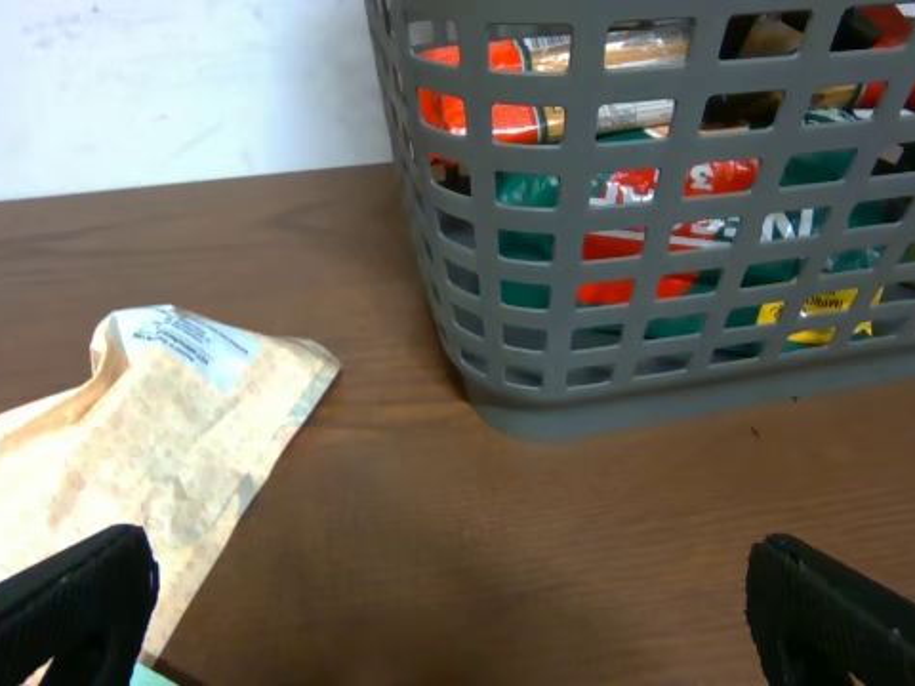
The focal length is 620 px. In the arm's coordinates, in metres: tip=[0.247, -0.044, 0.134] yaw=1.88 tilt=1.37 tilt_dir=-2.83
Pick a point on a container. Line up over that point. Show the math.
Container: at (696, 363)
Going straight down, the gripper lands: below the image
Gap right in the image ~ 0.109 m
Gap up in the image ~ 0.161 m
Image right, in the arm's axes = (cos(yaw), sin(yaw)) = (cos(1.88), sin(1.88)) = (-0.304, 0.953)
Image up, in the arm's axes = (-sin(yaw), cos(yaw)) = (-0.953, -0.304)
Move = gap right * image right + gap up * image up = 0.109 * (-0.304, 0.953) + 0.161 * (-0.953, -0.304) = (-0.187, 0.055) m
New position = tip + move = (0.247, -0.044) + (-0.187, 0.055) = (0.060, 0.011) m
Length of the move = sqrt((-0.187)**2 + 0.055**2) = 0.195 m
Lined up before moving (within 0.02 m)? 0.195 >= 0.02, so no
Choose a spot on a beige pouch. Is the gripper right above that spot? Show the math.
Beige pouch: at (86, 458)
Going straight down, the gripper lands: below the image
Gap right in the image ~ -0.156 m
Gap up in the image ~ 0.121 m
Image right, in the arm's axes = (cos(yaw), sin(yaw)) = (cos(1.88), sin(1.88)) = (-0.304, 0.953)
Image up, in the arm's axes = (-sin(yaw), cos(yaw)) = (-0.953, -0.304)
Move = gap right * image right + gap up * image up = -0.156 * (-0.304, 0.953) + 0.121 * (-0.953, -0.304) = (-0.068, -0.185) m
New position = tip + move = (0.247, -0.044) + (-0.068, -0.185) = (0.179, -0.229) m
Length of the move = sqrt((-0.068)**2 + (-0.185)**2) = 0.197 m
Lined up (within 0.02 m)? 0.197 >= 0.02, so no
